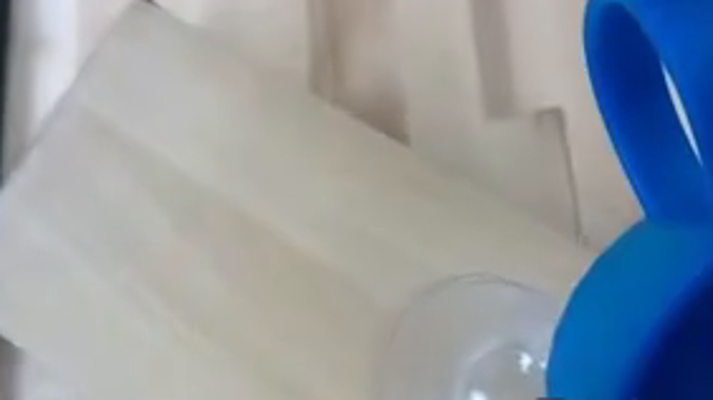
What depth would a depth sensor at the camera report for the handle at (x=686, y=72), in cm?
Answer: 10.2 cm.
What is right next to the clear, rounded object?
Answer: A blue object is right next to it, on its right side.
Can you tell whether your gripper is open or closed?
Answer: No, I can't tell from this view whether my gripper is open or closed.
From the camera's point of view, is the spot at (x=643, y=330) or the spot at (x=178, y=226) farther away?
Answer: The spot at (x=178, y=226).
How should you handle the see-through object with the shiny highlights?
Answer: Gently, with a light grip
